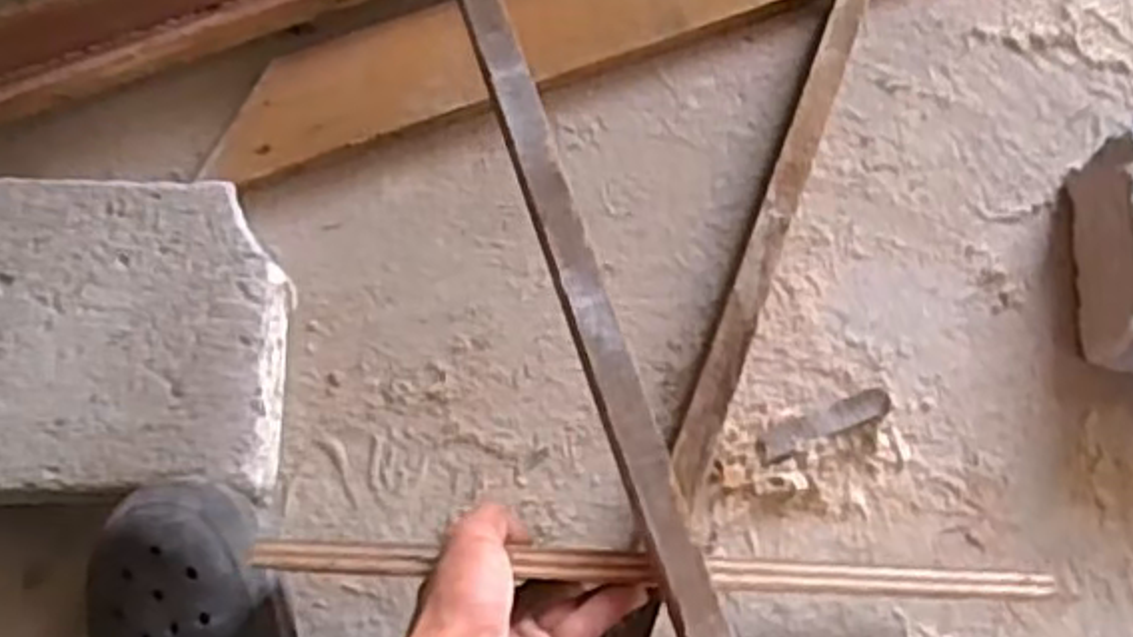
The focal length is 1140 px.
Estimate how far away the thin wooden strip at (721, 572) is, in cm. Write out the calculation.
Endpoints: (252, 551), (1059, 587)
Real size ≈ 38.7 cm
Size in pixels = sqrt((1059 - 252)^2 + (587 - 551)^2) = 808 px
Depth = focal length * real size / size in pixels = 1140 * 38.7 / 808 = 54.6 cm
